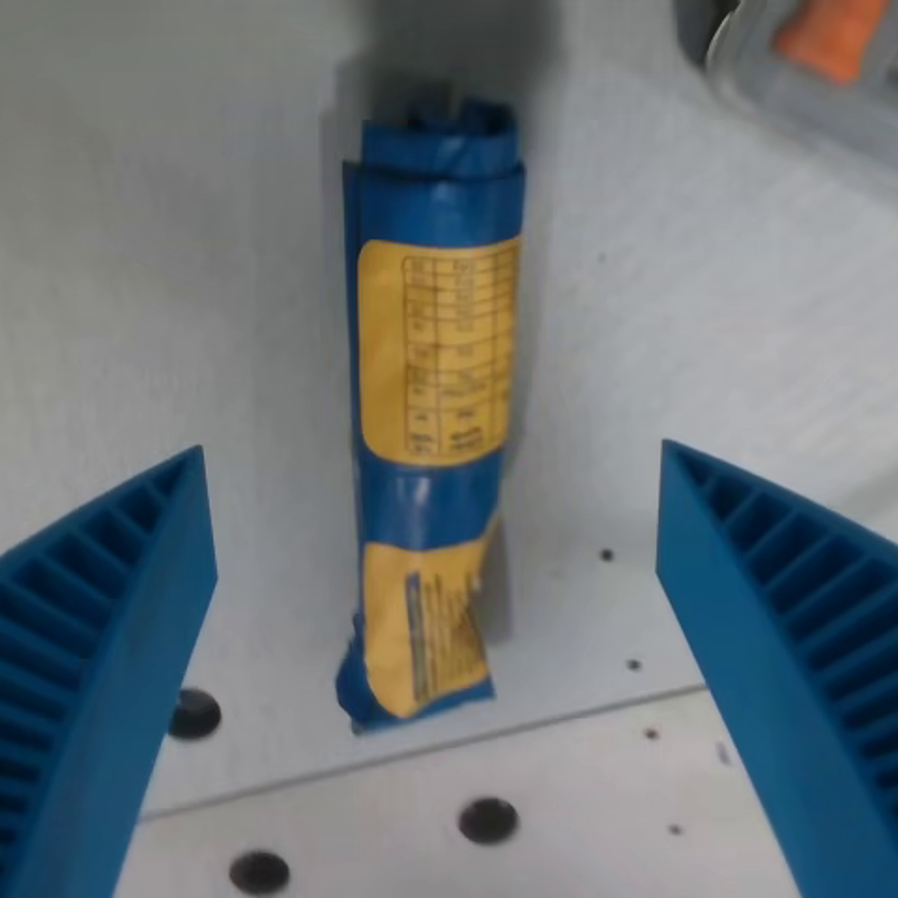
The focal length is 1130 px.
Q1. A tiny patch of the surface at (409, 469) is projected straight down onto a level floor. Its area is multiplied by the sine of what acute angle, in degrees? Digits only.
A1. 78

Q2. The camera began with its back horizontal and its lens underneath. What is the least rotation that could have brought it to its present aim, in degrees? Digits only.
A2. 25

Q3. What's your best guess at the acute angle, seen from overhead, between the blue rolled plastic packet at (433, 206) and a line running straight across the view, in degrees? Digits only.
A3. 88

